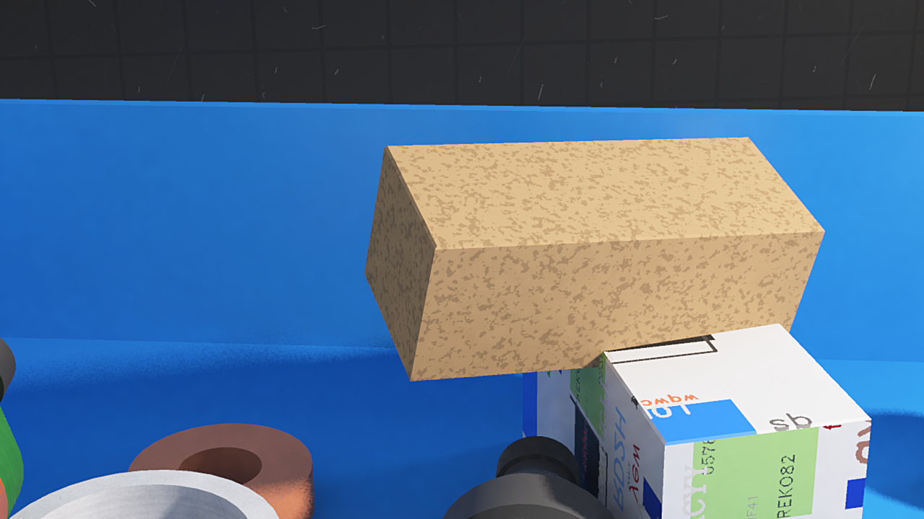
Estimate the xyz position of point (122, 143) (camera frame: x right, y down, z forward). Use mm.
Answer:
(-153, -52, 725)

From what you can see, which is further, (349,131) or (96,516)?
(349,131)

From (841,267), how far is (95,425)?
0.334m

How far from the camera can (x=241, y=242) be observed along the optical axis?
739 millimetres

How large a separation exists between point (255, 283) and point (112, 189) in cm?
7.8

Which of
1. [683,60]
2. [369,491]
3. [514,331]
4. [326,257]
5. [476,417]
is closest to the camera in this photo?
[514,331]

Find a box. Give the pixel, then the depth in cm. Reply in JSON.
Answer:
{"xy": [580, 250], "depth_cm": 51.4}

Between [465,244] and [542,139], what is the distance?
8.48 inches

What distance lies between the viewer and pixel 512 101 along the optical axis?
3.703ft

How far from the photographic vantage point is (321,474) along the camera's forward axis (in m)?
0.648

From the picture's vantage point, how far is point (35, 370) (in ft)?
2.419

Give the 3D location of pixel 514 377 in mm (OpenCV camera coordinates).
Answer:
(24, 53, 724)

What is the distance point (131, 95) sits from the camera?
1.111m

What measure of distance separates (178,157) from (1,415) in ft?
0.773

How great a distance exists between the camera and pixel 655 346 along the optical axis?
54.7 cm

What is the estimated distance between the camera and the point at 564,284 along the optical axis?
521 mm

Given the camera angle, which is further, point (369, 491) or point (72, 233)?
point (72, 233)

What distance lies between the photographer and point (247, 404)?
704 mm
